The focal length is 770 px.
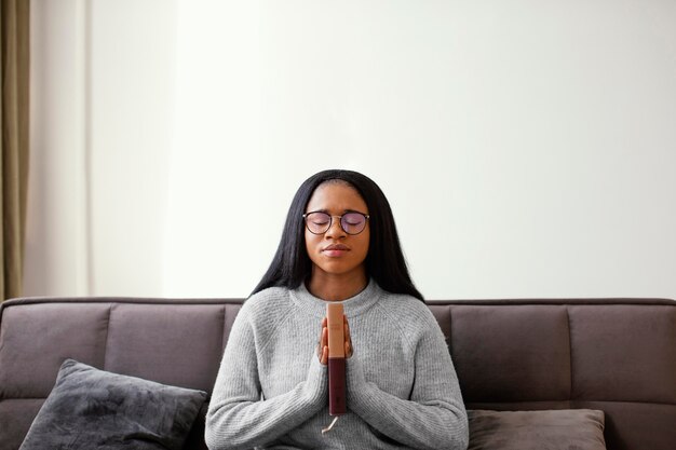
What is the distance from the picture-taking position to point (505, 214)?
260cm

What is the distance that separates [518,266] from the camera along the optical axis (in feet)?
8.51

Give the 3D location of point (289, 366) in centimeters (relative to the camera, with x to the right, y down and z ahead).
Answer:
(-10, 30, 161)

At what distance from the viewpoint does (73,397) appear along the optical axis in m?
1.78

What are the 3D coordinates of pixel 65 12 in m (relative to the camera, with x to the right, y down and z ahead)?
(-1.01, -0.79, 2.86)

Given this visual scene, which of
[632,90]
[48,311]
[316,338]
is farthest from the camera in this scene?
[632,90]

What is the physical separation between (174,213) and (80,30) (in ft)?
2.52

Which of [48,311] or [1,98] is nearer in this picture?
[48,311]

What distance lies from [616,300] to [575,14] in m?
1.16

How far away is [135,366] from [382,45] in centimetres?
141

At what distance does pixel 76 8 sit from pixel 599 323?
84.7 inches

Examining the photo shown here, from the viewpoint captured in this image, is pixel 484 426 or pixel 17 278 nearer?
pixel 484 426

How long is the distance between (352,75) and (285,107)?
0.86ft

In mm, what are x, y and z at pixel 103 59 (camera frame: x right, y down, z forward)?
(-868, -611, 2840)

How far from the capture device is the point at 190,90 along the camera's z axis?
2.78 m

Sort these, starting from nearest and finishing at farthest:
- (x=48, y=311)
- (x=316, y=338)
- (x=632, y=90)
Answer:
(x=316, y=338), (x=48, y=311), (x=632, y=90)

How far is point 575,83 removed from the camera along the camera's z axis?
102 inches

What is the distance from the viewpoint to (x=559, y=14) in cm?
262

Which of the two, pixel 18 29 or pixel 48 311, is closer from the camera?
pixel 48 311

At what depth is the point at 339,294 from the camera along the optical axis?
1.71 meters

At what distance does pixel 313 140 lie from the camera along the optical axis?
8.82 feet

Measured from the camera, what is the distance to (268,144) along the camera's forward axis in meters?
2.72

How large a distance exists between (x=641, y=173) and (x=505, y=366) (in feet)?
3.52
